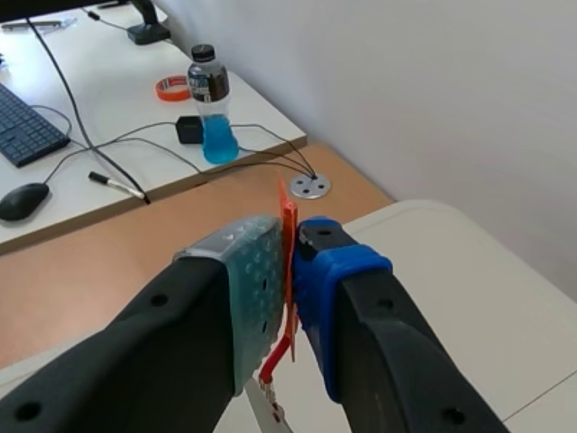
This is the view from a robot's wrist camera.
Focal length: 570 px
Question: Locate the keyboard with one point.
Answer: 9,121

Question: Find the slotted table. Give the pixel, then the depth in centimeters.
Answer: I can't see the slotted table here.

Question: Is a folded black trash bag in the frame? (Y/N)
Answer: N

